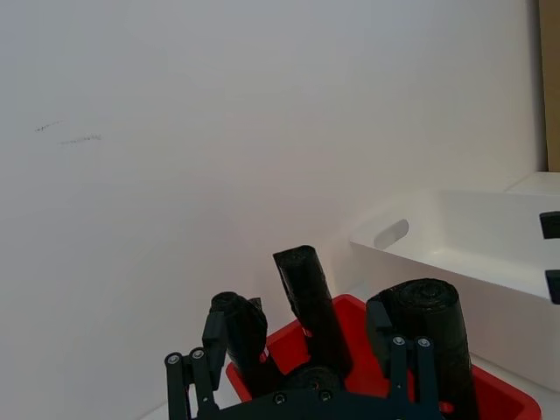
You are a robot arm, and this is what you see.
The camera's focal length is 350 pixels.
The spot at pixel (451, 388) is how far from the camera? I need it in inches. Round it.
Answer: 10 inches
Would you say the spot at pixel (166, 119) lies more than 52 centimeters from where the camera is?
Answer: no
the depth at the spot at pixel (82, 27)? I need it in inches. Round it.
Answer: 14 inches
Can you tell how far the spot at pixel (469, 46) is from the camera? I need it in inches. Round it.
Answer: 25 inches
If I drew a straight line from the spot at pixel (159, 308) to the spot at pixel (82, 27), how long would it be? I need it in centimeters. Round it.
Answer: 33 centimeters
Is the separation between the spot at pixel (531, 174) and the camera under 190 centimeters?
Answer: yes
